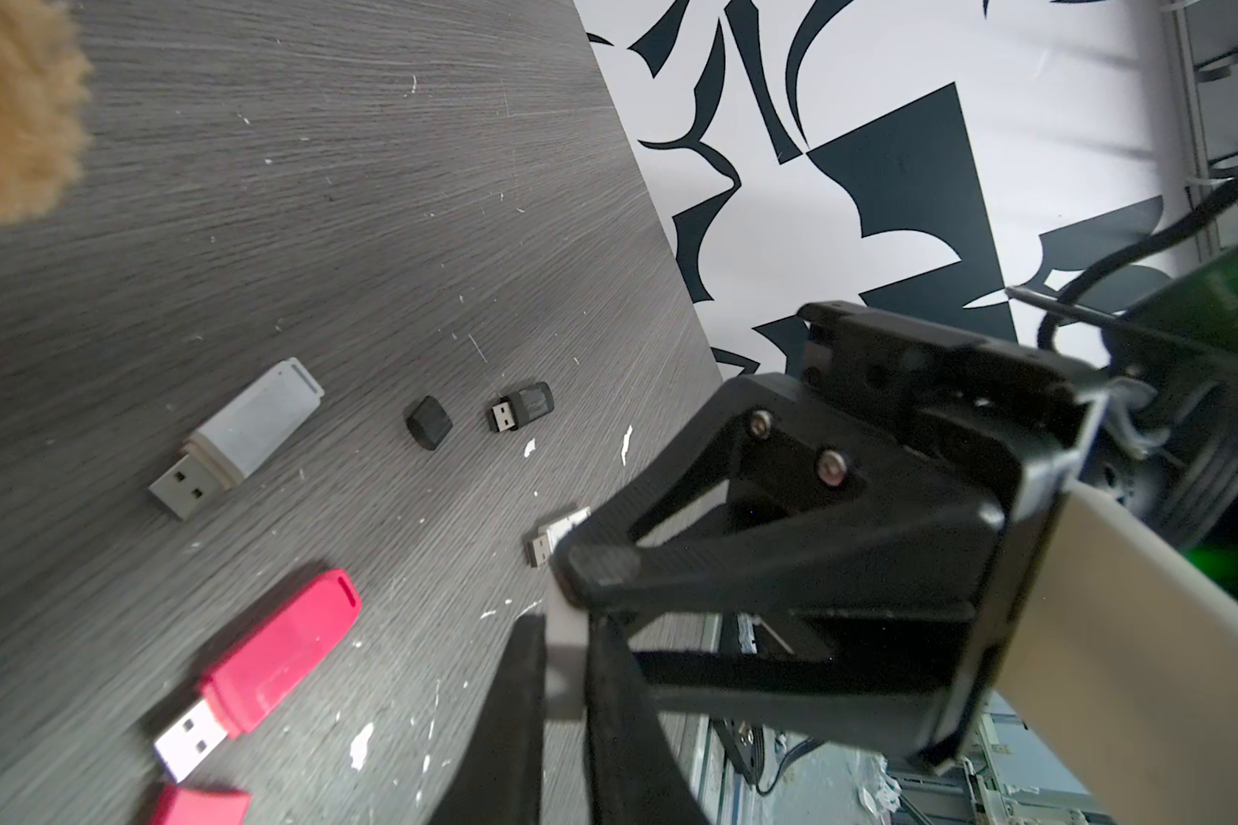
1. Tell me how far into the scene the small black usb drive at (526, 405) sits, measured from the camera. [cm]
26 cm
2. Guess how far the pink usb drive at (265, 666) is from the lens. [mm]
133 mm
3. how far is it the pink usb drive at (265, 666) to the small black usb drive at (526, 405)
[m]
0.16 m
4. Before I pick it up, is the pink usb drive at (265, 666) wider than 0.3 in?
yes
